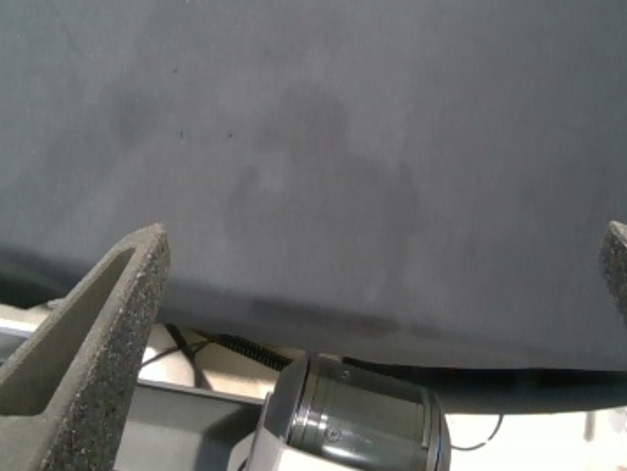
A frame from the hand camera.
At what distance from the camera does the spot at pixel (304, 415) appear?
0.236 m
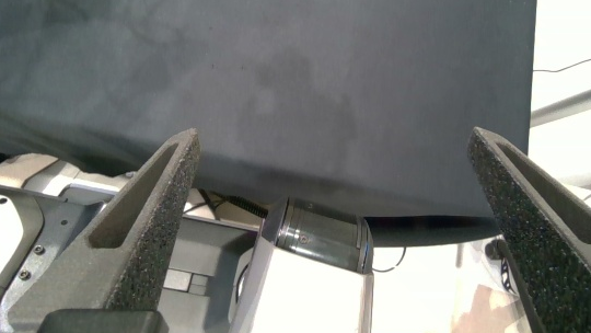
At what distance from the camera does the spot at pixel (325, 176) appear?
0.397 m
